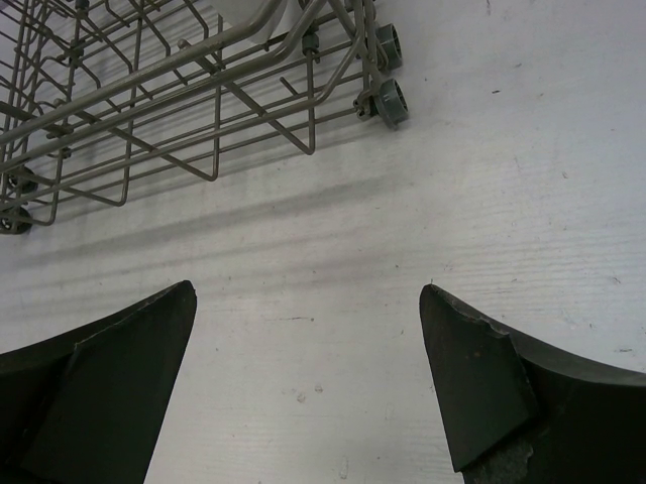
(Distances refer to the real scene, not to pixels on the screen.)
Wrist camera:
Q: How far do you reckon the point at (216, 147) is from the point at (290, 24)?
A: 12.9 centimeters
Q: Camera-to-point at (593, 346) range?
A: 21.2 centimeters
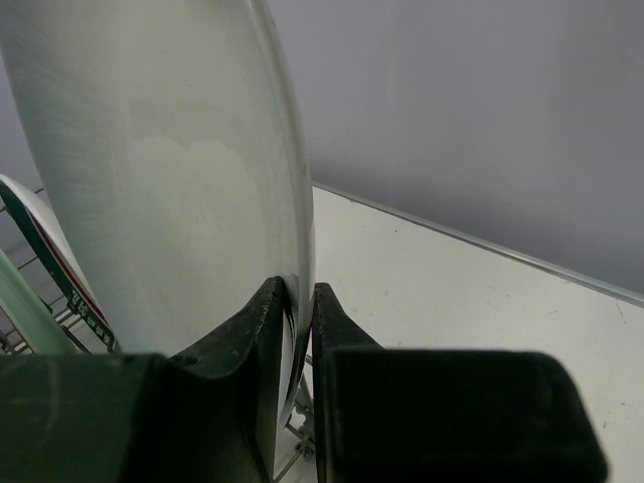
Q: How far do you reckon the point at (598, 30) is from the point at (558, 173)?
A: 14.5 centimeters
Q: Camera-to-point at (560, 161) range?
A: 42.9 centimeters
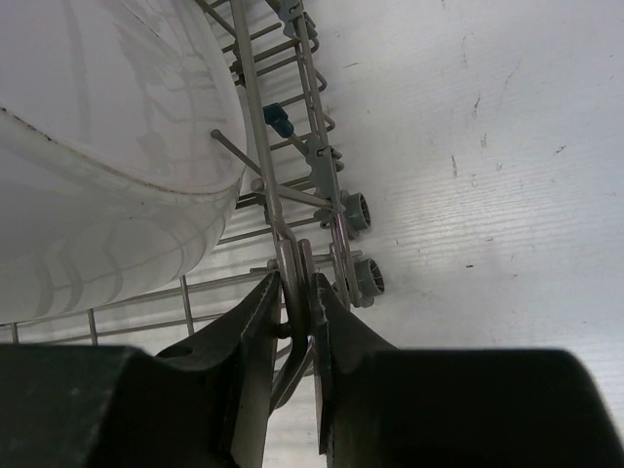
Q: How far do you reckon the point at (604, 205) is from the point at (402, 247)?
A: 12.5 centimeters
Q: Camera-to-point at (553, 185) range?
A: 24.2 centimeters
